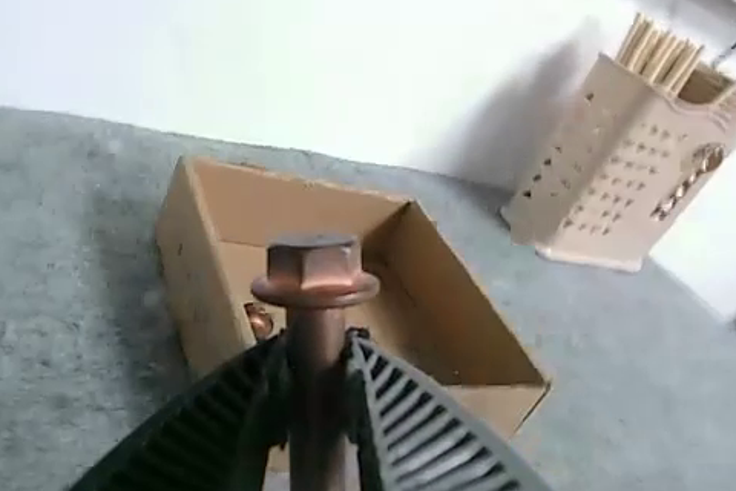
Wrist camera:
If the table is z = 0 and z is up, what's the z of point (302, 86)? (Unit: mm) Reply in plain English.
It's 54 mm up.
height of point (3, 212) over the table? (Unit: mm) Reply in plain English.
It's 0 mm up.
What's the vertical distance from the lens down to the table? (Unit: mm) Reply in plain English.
It's 214 mm up.
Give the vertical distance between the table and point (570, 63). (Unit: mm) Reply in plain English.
Its height is 132 mm.
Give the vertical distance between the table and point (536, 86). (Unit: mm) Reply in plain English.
It's 105 mm up.
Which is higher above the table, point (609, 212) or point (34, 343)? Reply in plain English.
Point (609, 212) is higher.
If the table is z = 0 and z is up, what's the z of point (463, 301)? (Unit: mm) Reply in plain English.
Its height is 38 mm.
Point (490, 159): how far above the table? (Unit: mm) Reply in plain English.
Its height is 30 mm.
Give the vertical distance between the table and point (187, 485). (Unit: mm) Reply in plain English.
It's 139 mm up.
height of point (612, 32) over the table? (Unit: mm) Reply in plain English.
Its height is 167 mm.
